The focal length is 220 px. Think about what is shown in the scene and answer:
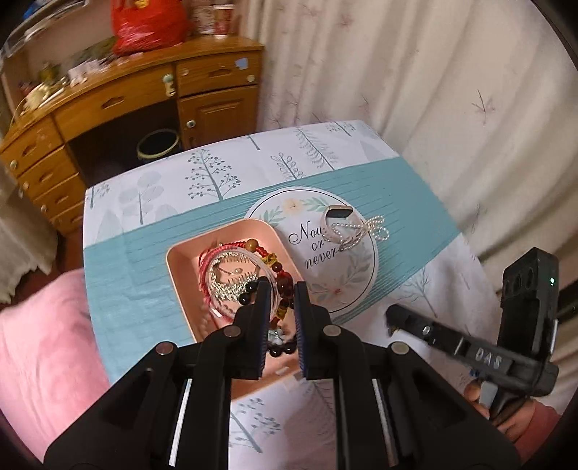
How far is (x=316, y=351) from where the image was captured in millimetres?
76

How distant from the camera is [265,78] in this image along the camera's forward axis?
751 millimetres

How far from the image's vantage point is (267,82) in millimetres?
754

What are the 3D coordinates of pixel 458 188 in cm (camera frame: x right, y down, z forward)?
(37.9, -9.9, 38.2)

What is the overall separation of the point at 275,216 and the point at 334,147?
225 mm

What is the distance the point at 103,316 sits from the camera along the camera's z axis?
0.204m

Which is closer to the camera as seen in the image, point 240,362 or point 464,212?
point 240,362

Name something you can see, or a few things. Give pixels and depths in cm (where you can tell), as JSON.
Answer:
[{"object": "pink tray", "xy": [188, 285], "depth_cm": 24.3}, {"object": "red bead bracelets", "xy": [280, 278]}]

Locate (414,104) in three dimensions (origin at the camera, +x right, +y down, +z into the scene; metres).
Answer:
(0.300, -0.303, 0.398)

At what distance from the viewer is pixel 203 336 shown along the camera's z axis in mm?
218

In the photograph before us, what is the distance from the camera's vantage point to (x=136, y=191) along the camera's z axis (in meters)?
0.304

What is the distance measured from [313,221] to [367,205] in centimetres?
11.2

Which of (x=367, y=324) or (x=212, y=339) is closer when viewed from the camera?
(x=212, y=339)

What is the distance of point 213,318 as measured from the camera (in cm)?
23.9

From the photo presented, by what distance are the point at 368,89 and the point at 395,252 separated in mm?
449

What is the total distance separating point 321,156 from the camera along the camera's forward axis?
413mm

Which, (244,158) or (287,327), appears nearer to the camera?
(287,327)

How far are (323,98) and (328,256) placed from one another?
0.550 m
